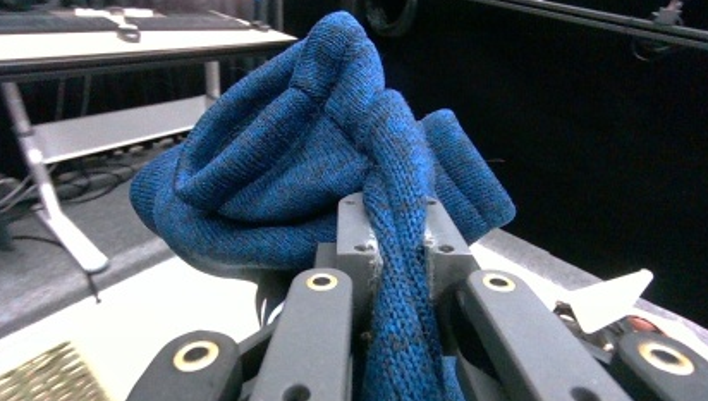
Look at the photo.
Query: How far is point <667, 178> away from point <461, 210>? Give it in m. Use a full sentence.
Result: The actual distance between point <667, 178> and point <461, 210> is close to 1.384 metres.
Query: Measure point <325, 217> to point <313, 145>, straight line. Give it in m. Use a full sentence.
Result: As the crow flies, point <325, 217> to point <313, 145> is 0.025 metres.
Query: Is point <461, 210> nearer the camera than point <614, 171>, or is it the reverse? Use a full sentence.
Result: For point <461, 210> versus point <614, 171>, closer to the camera is point <461, 210>.
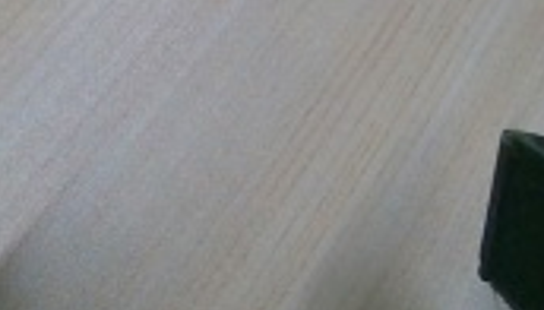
Query: How far is point <529, 77> away from point <340, 169>? Give it in m. Use a full sentence.
Result: The actual distance between point <529, 77> and point <340, 169> is close to 0.046 metres.
Query: Measure point <504, 188> to point <396, 124>, straight line. Give it in m. Use a full sentence.
Result: As the crow flies, point <504, 188> to point <396, 124> is 0.041 metres.
Query: Is point <494, 213> nearer the camera than point <321, 241>, or is it the reverse? Use a full sentence.
Result: For point <494, 213> versus point <321, 241>, closer to the camera is point <494, 213>.
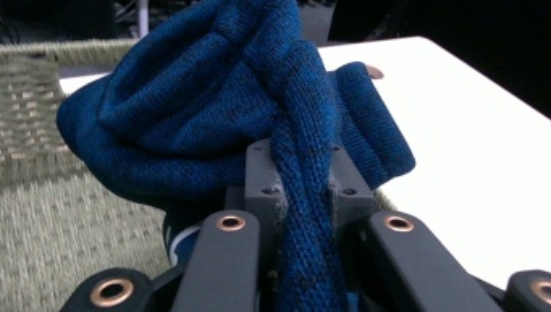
Query: How far is point <104, 7> away from point <97, 63>? Give it in m. Use a full sentence.
Result: The actual distance between point <104, 7> and point <97, 63> is close to 1.224 metres.
Query: Measure point <252, 105> to point <91, 15>, straight line. Give it in m. Use a full sentence.
Result: As the crow flies, point <252, 105> to point <91, 15> is 1.506 metres.
Query: Is point <15, 285> nearer the camera than point <97, 63>, or is it the reverse? Use a full sentence.
Result: For point <15, 285> versus point <97, 63>, closer to the camera is point <15, 285>.
